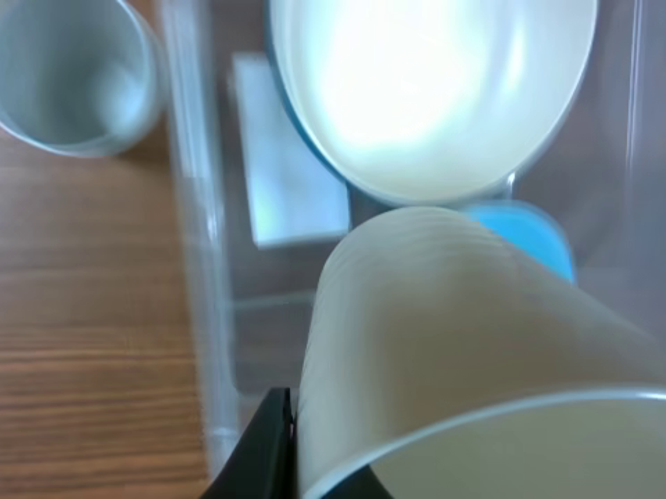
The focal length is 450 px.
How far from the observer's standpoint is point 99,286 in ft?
0.931

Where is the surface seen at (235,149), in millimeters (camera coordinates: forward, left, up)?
(300, 66, 68)

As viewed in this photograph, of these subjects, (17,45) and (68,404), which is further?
(68,404)

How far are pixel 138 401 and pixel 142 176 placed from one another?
6.03 inches

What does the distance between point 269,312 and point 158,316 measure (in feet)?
0.250

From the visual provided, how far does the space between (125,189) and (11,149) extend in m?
0.069

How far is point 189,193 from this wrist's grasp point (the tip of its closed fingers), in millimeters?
230

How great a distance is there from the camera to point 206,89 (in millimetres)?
289

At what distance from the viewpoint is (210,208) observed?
300 millimetres

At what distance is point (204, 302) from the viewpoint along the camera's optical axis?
1.006 feet

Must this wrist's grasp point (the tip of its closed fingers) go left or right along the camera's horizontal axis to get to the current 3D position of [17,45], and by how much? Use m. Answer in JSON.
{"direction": "left", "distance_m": 0.146}

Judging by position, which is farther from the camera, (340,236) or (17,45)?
(340,236)

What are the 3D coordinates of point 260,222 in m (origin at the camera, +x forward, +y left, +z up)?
(0.311, 0.051, 0.019)

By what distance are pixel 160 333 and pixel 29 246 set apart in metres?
0.098

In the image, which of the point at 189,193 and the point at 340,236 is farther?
the point at 340,236

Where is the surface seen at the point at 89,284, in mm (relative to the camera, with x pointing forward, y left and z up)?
(282, 158, -23)

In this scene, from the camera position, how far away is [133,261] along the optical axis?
11.37 inches

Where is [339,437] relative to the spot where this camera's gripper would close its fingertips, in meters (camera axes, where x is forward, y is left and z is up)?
(-0.026, -0.008, 0.005)

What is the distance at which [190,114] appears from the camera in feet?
0.946

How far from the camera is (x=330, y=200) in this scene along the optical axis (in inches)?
12.80

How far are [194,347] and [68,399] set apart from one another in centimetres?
8.8

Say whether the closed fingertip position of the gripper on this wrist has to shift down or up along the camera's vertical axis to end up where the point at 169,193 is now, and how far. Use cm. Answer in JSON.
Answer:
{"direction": "up", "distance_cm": 7.1}

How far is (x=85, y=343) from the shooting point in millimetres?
285

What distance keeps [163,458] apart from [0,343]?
0.436 feet

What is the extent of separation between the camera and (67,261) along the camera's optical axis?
276 mm
